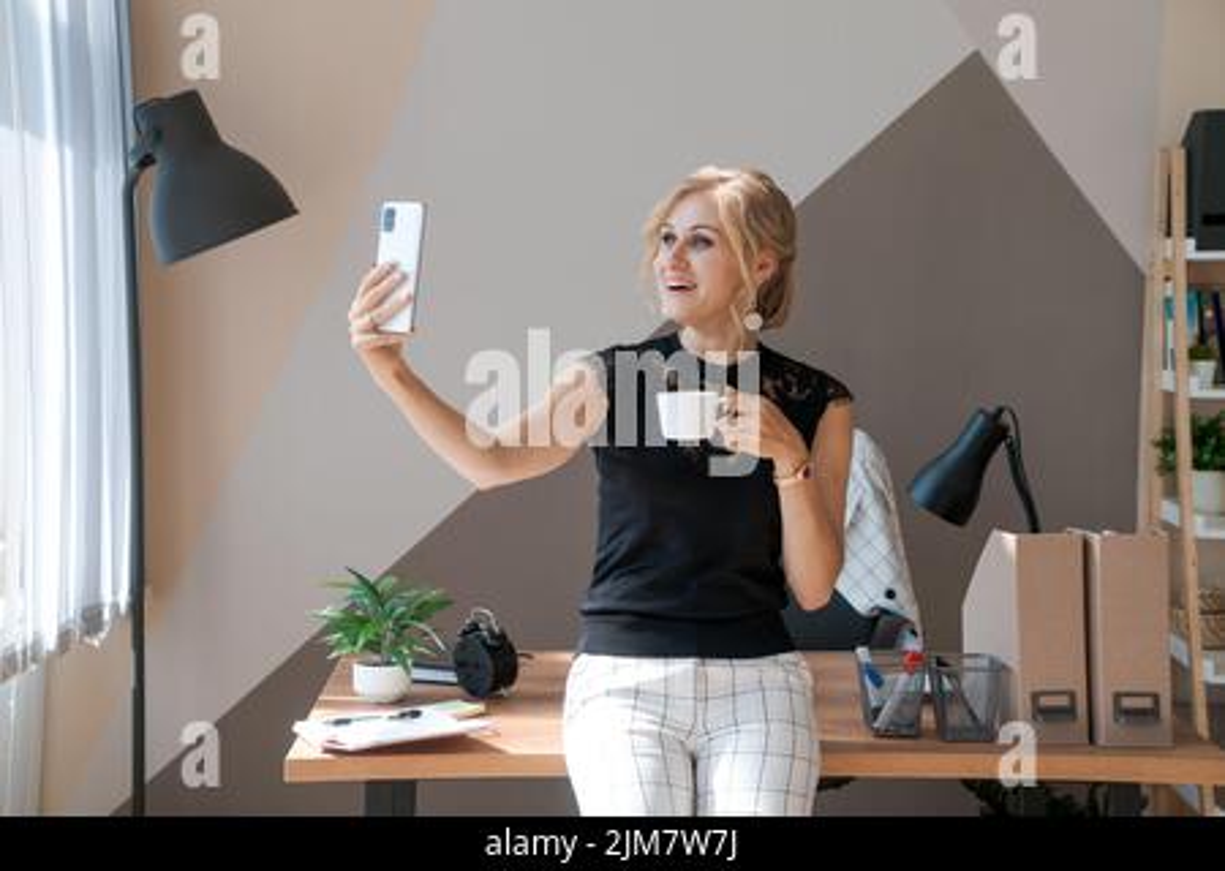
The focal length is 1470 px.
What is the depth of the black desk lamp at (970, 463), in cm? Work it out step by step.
Opposite edges: (908, 492), (1033, 492)
Actual size ~ 18.9 cm
Size in the image = 1033 - 908 = 125 px
Distance = focal length * actual size / size in the image = 1470 * 18.9 / 125 = 222.3 cm
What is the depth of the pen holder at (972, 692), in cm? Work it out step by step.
Opposite edges: (967, 653), (967, 741)
Actual size ~ 12.2 cm
Size in the image = 741 - 653 = 88 px
Distance = focal length * actual size / size in the image = 1470 * 12.2 / 88 = 203.8 cm
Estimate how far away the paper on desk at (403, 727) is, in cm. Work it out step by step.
Opposite edges: (299, 740), (481, 719)
Actual size ~ 25.0 cm
Size in the image = sqrt((481 - 299)**2 + (740 - 719)**2) = 183 px
Distance = focal length * actual size / size in the image = 1470 * 25.0 / 183 = 200.8 cm
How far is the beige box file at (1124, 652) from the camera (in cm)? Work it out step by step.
Opposite edges: (1126, 533), (1132, 746)
Actual size ~ 29.6 cm
Size in the image = sqrt((1132 - 1126)**2 + (746 - 533)**2) = 213 px
Distance = focal length * actual size / size in the image = 1470 * 29.6 / 213 = 204.3 cm
